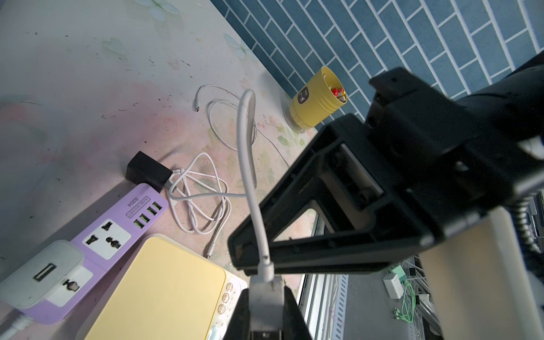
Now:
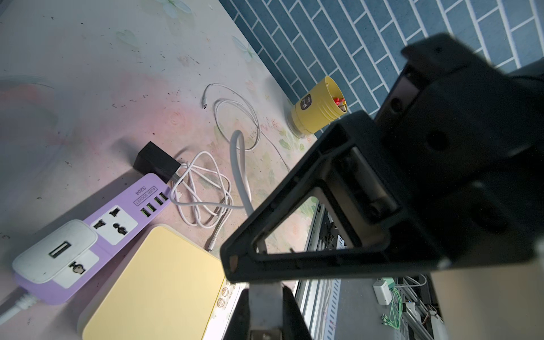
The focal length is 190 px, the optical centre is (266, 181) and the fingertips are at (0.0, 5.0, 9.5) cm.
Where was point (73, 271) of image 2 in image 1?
[68, 288]
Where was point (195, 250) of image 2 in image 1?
[192, 258]
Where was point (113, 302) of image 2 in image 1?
[109, 316]
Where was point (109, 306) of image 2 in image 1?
[106, 320]
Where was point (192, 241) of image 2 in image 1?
[190, 249]
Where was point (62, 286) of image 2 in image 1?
[56, 304]
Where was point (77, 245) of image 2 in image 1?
[62, 266]
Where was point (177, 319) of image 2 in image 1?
[176, 329]
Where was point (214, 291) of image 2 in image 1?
[214, 297]
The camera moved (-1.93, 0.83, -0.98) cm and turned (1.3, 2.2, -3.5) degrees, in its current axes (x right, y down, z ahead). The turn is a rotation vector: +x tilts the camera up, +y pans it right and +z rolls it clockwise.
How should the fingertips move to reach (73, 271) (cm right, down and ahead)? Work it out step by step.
Match in image 1: (68, 288)
Lens distortion: small
Without the rotation = (68, 288) rotated by (-1.3, -2.2, 3.5) degrees = (43, 285)
Disparity in x = 43 - 73 = -30 px
Pixels from centre = 43 - 266 = -223 px
Depth = (focal length · move right - pixels from centre · move ahead) / disparity = (190 · (-1.93) - (-223) · (-0.98)) / (-30) = (-366.7 - 218.54) / (-30) = -585.24 / (-30) = 19.5 cm
Right of the camera ≈ -19.7 cm
Down from the camera ≈ 8.5 cm
Offset = (right, down, depth) - fingertips = (-19.7, 8.5, 19.5) - (0.0, 5.0, 9.5) = (-19.7, 3.5, 10.0) cm
Would the fingertips close on that exact spot? no
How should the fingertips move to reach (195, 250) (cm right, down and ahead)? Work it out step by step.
Match in image 1: (192, 258)
Lens distortion: small
Without the rotation = (192, 258) rotated by (-1.3, -2.2, 3.5) degrees = (178, 259)
Disparity in x = 178 - 195 = -17 px
Pixels from centre = 178 - 266 = -88 px
Depth = (focal length · move right - pixels from centre · move ahead) / disparity = (190 · (-1.93) - (-88) · (-0.98)) / (-17) = (-366.7 - 86.24) / (-17) = -452.94 / (-17) = 26.6 cm
Right of the camera ≈ -9.8 cm
Down from the camera ≈ 9.0 cm
Offset = (right, down, depth) - fingertips = (-9.8, 9.0, 26.6) - (0.0, 5.0, 9.5) = (-9.8, 4.0, 17.1) cm
Would the fingertips close on that exact spot? no
